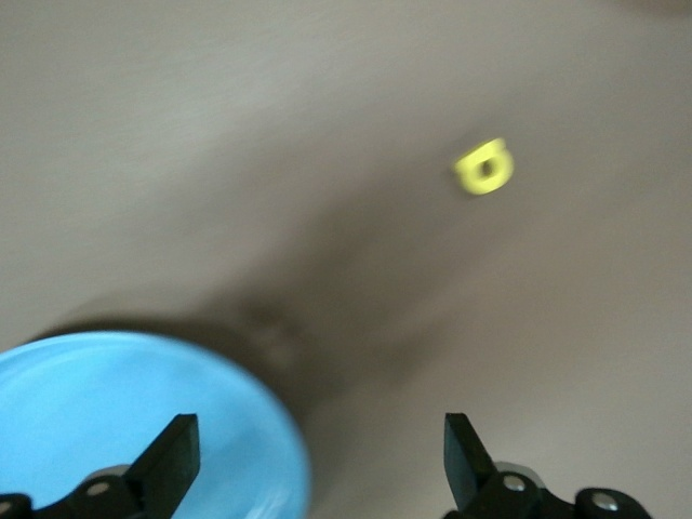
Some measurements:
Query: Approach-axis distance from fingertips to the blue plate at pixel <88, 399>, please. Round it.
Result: 6 cm
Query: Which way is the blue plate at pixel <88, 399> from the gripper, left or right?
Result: left
